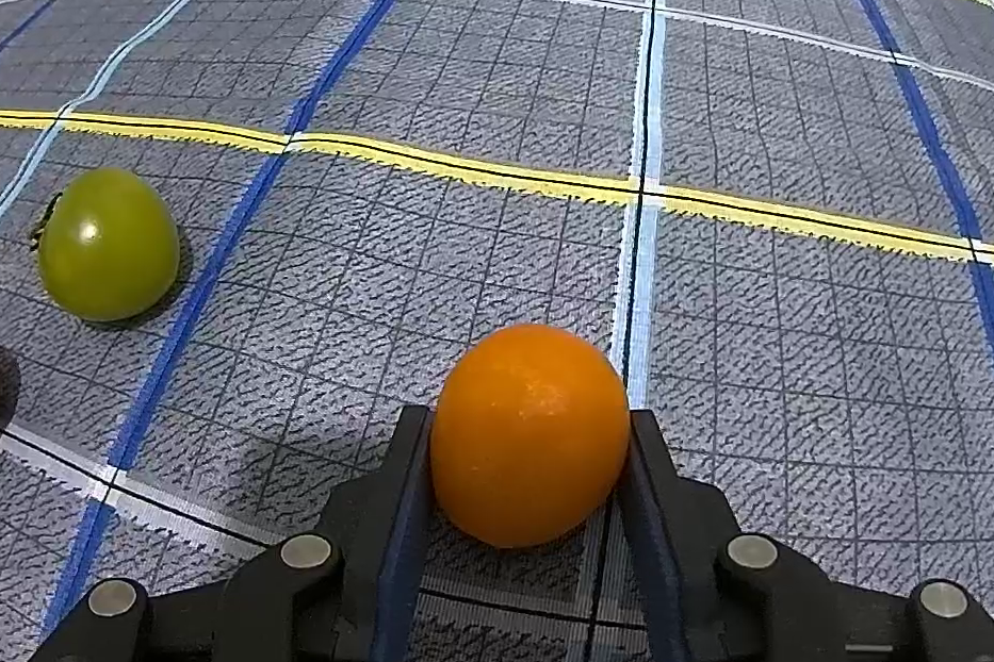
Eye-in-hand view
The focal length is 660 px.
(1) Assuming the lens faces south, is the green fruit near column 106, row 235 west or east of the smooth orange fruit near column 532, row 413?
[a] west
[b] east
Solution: b
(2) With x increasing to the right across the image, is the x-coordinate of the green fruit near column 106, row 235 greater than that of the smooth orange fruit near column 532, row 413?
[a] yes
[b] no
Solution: b
